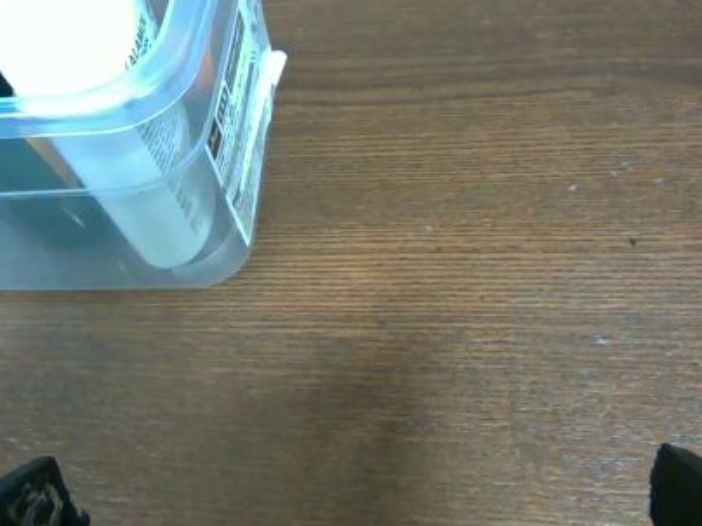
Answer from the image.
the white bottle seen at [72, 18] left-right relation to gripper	left
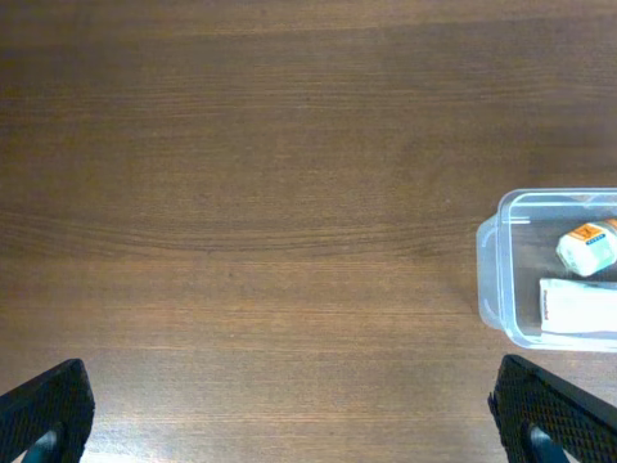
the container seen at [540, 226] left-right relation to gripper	right
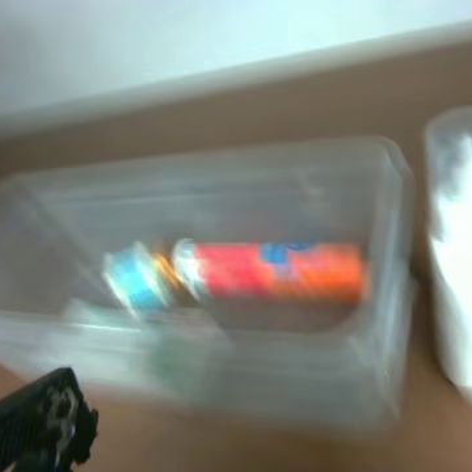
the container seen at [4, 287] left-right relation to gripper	left
